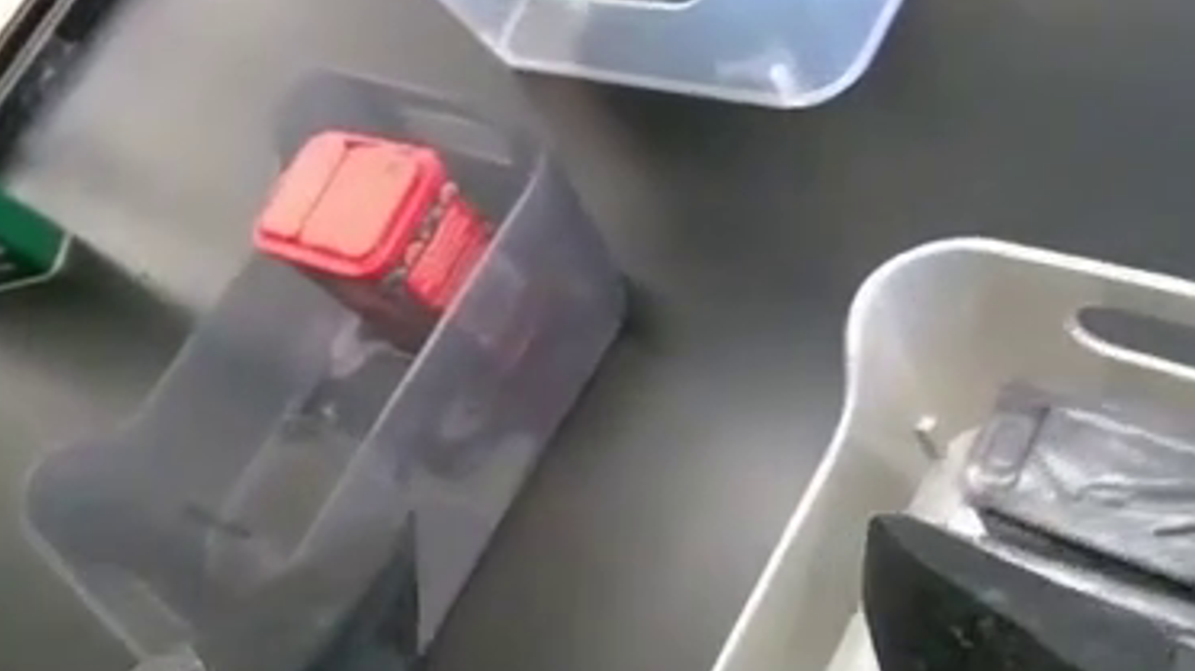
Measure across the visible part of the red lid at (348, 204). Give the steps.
Real size ≈ 4.8 cm
Edge pixels: (314, 268), (383, 141)
Size in pixels = √((383 - 314)² + (268 - 141)²) = 145 px
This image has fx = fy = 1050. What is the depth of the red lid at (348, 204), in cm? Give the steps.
Depth = focal length · real size / size in pixels = 1050 · 4.8 / 145 = 34.8 cm
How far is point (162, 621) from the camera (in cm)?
34.8
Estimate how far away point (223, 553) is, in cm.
42.6
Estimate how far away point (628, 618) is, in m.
0.333
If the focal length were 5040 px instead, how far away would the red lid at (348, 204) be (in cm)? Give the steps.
Depth = focal length · real size / size in pixels = 5040 · 4.8 / 145 = 166.8 cm
